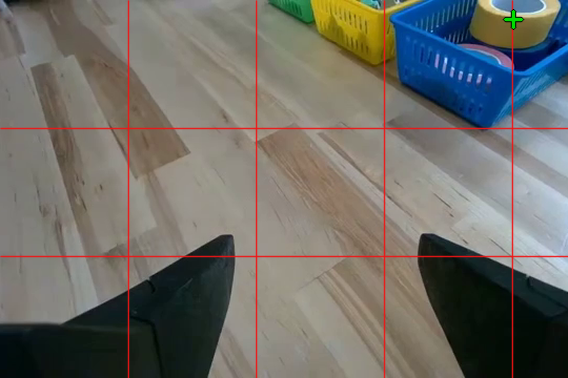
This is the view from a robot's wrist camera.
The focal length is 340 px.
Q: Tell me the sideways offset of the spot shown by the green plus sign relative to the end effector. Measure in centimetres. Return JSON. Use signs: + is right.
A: {"right_cm": 15.6}
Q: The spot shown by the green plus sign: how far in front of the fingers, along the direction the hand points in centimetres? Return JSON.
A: {"result_cm": 19.8}
